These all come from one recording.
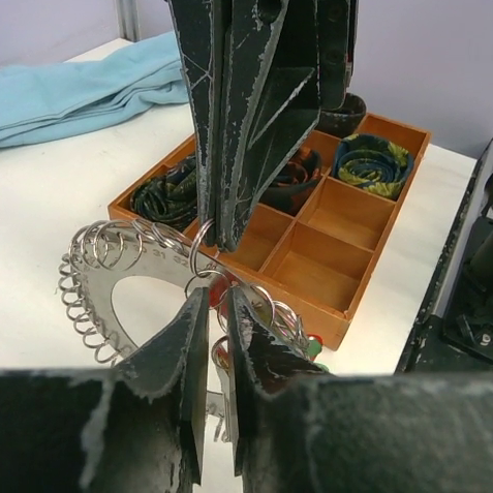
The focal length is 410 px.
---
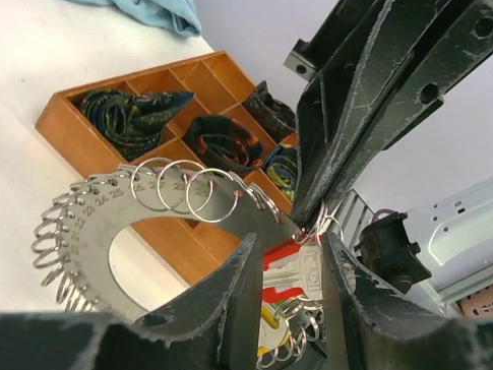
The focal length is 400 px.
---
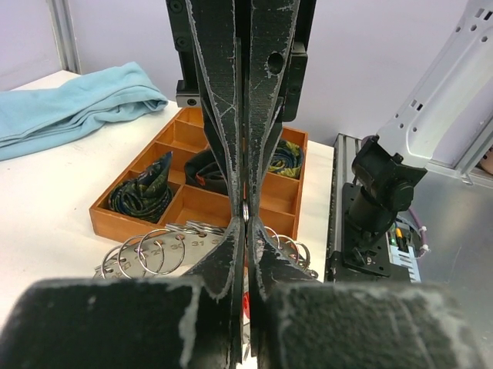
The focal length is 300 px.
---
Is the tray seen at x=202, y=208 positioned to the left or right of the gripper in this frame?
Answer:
Left.
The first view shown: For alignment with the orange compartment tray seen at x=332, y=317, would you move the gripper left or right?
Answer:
Right.
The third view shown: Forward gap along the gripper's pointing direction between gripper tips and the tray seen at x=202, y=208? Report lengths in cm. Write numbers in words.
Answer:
Eighteen centimetres.
